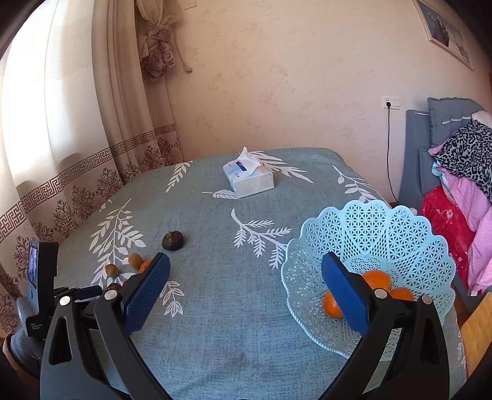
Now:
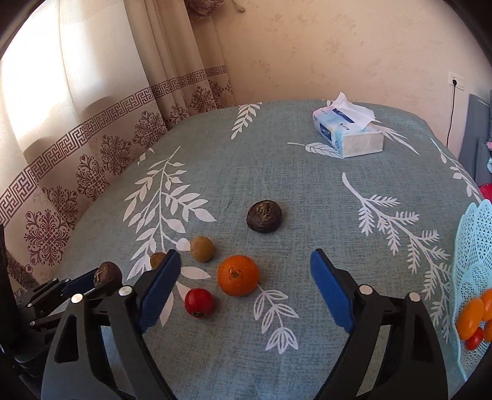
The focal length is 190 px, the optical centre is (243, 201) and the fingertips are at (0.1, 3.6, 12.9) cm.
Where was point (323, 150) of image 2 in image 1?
[225, 195]
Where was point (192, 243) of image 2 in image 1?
[129, 257]
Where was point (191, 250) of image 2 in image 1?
[129, 262]
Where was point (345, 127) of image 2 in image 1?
[237, 175]
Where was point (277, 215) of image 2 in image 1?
[178, 238]
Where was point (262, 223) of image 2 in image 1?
[169, 244]
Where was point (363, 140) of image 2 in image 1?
[253, 183]
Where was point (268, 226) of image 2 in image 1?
[173, 245]
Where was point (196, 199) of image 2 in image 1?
[136, 234]
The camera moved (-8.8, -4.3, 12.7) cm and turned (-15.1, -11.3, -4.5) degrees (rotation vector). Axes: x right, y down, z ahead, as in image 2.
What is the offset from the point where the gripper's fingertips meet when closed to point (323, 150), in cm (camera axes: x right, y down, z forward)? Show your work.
In image 1: (225, 195)
Lens distortion: too large to triangulate
Estimated depth ~ 29.9 cm
Right of the camera ~ 13.8 cm
Down from the camera ~ -8.9 cm
Offset = (right, down, depth) - fingertips = (13.8, -8.9, 29.9) - (0.1, 3.6, 12.9) = (13.7, -12.5, 17.0) cm
Between the fingers? no
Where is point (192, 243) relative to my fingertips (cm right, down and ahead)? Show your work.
In image 1: (129, 257)
Lens distortion: too large to triangulate
Estimated depth ~ 19.7 cm
Right of the camera ~ -5.5 cm
Down from the camera ~ 4.5 cm
Offset = (right, down, depth) - fingertips = (-5.5, 4.5, 19.7) - (0.1, 3.6, 12.9) = (-5.6, 0.9, 6.8) cm
Between the fingers? no
